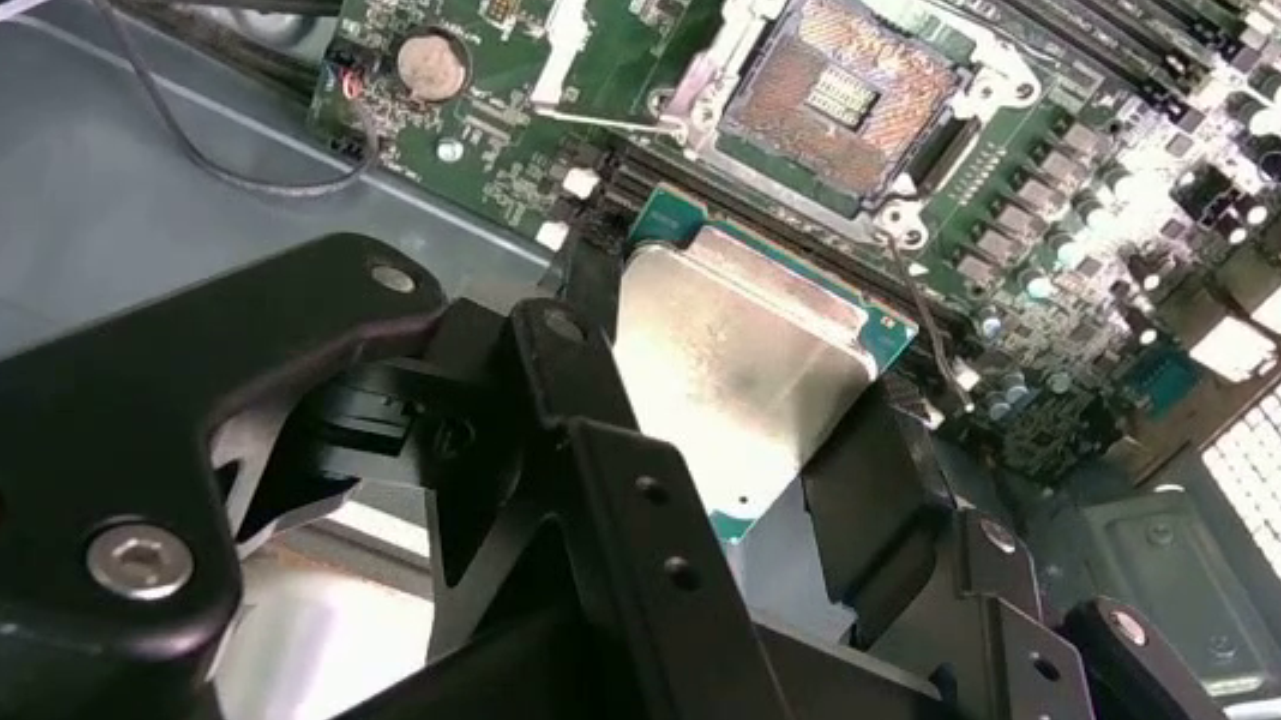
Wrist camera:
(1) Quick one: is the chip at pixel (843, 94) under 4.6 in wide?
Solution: yes
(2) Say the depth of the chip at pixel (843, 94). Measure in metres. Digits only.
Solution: 0.287
